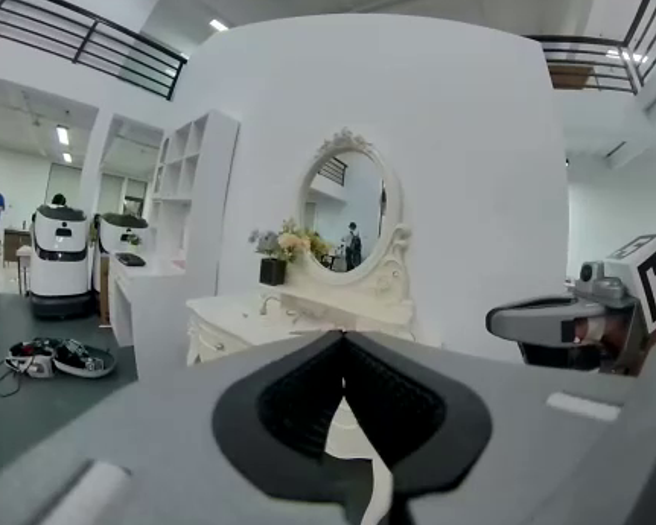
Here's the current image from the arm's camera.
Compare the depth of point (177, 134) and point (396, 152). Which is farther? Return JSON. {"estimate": "point (177, 134)"}
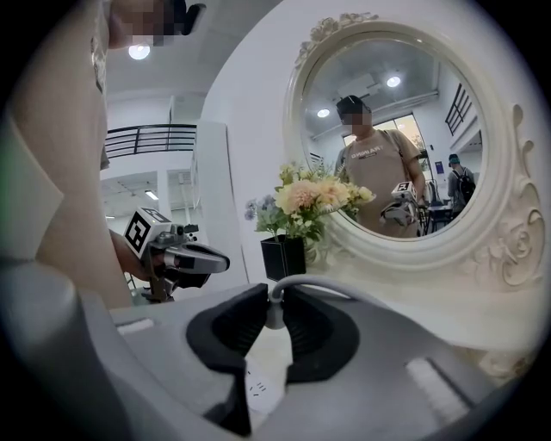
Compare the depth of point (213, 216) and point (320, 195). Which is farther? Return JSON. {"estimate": "point (213, 216)"}
